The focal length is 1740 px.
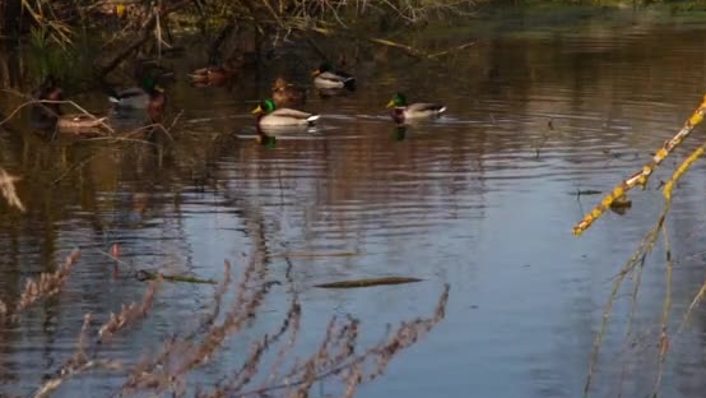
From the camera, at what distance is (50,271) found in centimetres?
1108

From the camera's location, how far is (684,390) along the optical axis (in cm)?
817

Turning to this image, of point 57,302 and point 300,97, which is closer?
point 57,302

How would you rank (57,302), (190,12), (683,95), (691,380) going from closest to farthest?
1. (691,380)
2. (57,302)
3. (683,95)
4. (190,12)

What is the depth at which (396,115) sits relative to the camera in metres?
18.9

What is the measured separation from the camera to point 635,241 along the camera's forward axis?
11.7 metres

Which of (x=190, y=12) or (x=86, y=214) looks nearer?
(x=86, y=214)

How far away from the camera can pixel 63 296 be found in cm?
1019

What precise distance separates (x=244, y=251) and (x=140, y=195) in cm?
271

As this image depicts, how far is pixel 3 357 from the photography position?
8.75 meters

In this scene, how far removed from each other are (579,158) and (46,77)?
30.4 feet

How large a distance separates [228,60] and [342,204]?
1174 centimetres

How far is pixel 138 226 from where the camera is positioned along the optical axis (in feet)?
41.4

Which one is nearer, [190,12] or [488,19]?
[190,12]

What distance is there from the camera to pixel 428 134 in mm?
17880

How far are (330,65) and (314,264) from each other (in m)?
13.0

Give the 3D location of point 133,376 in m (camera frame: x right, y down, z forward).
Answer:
(-0.64, 0.52, 5.08)

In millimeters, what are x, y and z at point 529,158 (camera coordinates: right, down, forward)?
(1593, -362, 15710)

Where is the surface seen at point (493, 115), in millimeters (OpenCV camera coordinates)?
(1545, -916, 19102)

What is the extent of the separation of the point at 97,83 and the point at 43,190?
913 cm

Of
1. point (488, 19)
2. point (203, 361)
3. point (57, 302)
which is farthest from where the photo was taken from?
point (488, 19)

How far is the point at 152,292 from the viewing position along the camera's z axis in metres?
5.73

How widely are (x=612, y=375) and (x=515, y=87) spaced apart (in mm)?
13784
